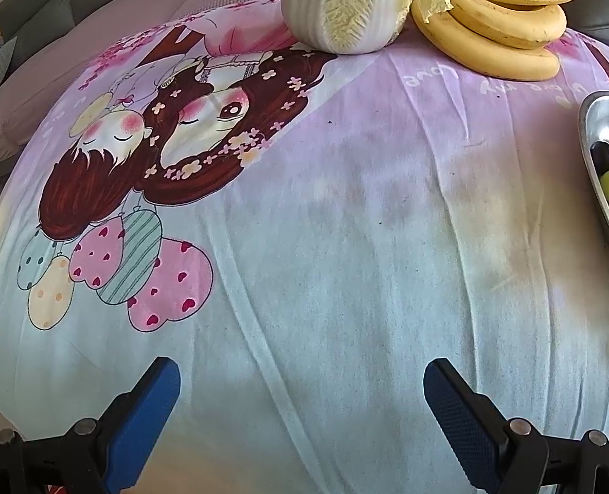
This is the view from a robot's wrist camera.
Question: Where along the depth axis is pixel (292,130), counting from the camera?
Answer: 21.9 cm

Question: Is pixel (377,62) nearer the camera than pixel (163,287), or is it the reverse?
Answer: Pixel (163,287)

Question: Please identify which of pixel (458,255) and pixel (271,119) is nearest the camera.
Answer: Pixel (458,255)

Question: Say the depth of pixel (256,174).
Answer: 20.9 cm

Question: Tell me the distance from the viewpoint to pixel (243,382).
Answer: 15.4 cm

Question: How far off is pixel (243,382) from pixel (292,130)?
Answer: 17.2 cm

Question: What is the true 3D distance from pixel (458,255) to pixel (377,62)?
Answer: 18.6 cm

